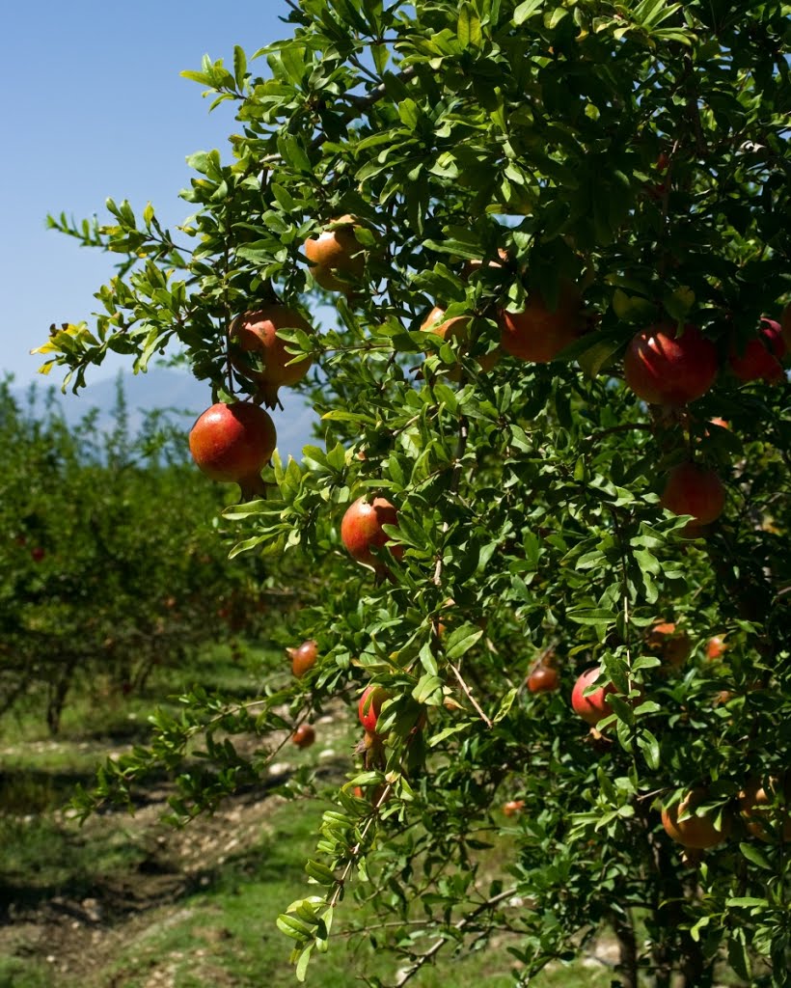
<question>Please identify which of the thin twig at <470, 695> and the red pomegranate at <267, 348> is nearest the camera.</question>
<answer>The thin twig, it seems.</answer>
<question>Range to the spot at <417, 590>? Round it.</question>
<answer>I'd estimate 137 cm.</answer>
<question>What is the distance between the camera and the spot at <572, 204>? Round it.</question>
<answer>That's 134 cm.</answer>
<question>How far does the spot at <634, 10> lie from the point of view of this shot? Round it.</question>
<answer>Approximately 139 cm.</answer>
